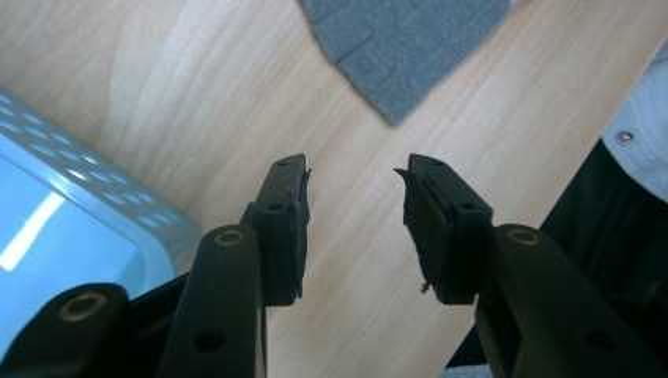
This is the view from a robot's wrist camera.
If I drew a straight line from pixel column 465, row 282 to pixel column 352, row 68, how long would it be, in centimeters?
14.1
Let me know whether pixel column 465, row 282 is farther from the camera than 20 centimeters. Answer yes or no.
no
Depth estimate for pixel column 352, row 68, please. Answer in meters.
0.190
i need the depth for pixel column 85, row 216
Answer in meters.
0.174
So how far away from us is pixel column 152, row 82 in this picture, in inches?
7.0
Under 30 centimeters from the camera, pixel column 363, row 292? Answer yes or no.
yes
